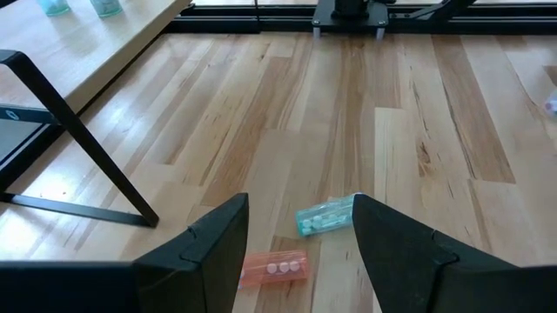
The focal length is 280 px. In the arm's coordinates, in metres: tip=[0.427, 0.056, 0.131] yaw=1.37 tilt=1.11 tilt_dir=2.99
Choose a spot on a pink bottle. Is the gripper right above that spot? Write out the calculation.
Pink bottle: at (273, 266)
Going straight down, the gripper lands at: (312, 311)
Offset right in the picture ≈ -0.029 m
Offset up in the picture ≈ 0.034 m
Picture right, in the arm's axes = (cos(yaw), sin(yaw)) = (cos(1.37), sin(1.37)) = (0.199, 0.980)
Picture up, in the arm's axes = (-sin(yaw), cos(yaw)) = (-0.980, 0.199)
Move = offset right · picture right + offset up · picture up = -0.029 · (0.199, 0.980) + 0.034 · (-0.980, 0.199) = (-0.039, -0.022) m
Target = tip + move = (0.427, 0.056) + (-0.039, -0.022) = (0.388, 0.034) m
Distance to move = √((-0.039)² + (-0.022)²) = 0.045 m
Lined up (within 0.02 m)? 0.045 ≥ 0.02, so no
